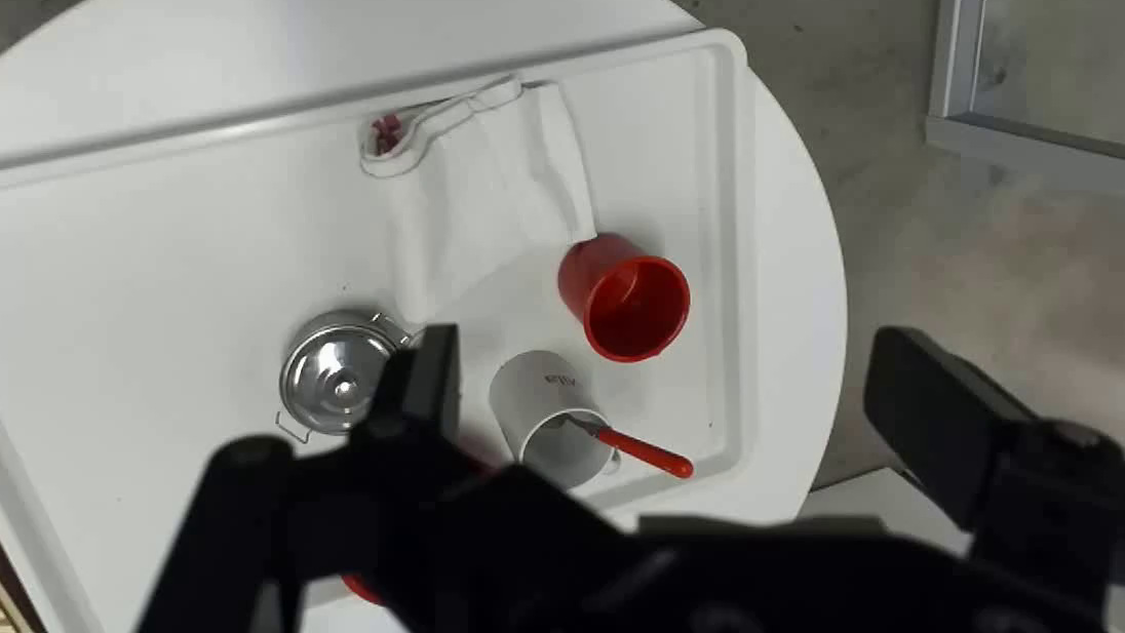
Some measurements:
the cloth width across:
16.5 cm.
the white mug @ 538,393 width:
7.8 cm.
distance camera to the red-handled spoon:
60.3 cm.
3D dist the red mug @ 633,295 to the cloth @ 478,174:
18.9 cm.
